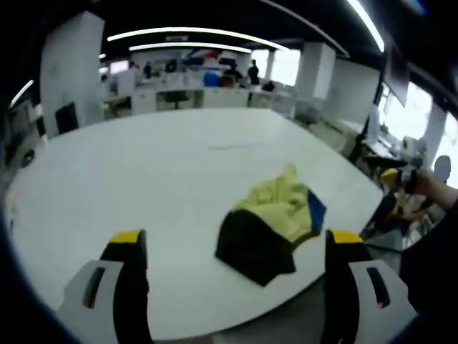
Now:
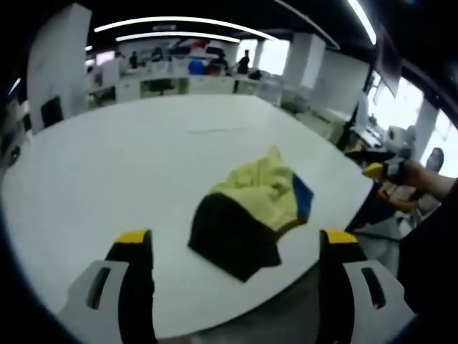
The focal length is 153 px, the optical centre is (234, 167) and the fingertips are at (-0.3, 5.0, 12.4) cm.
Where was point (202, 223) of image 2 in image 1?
[227, 237]
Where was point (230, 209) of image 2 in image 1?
[253, 224]
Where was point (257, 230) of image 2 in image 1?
[276, 242]
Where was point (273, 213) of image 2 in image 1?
[290, 227]
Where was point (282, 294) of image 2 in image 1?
[296, 297]
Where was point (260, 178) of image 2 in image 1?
[279, 195]
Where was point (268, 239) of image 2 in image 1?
[285, 250]
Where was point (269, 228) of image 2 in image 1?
[286, 240]
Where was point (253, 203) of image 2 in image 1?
[273, 218]
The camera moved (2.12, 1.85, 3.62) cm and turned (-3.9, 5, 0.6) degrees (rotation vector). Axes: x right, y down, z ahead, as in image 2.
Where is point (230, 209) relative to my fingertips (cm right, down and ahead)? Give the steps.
Same point in image 1: (253, 224)
Lens distortion: too large to triangulate
Depth by eye ≈ 27.1 cm
Right of the camera ≈ -0.8 cm
Down from the camera ≈ 7.6 cm
Offset = (right, down, depth) - fingertips = (-0.8, 7.6, 27.1) - (-0.3, 5.0, 12.4) = (-0.5, 2.6, 14.7) cm
Between the fingers? no
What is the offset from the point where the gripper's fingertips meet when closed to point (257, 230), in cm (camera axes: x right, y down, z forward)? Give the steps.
Same point in image 1: (276, 242)
Lens distortion: too large to triangulate
Depth by eye ≈ 27.9 cm
Right of the camera ≈ 4.5 cm
Down from the camera ≈ 12.3 cm
Offset = (right, down, depth) - fingertips = (4.5, 12.3, 27.9) - (-0.3, 5.0, 12.4) = (4.8, 7.3, 15.5) cm
Between the fingers? no
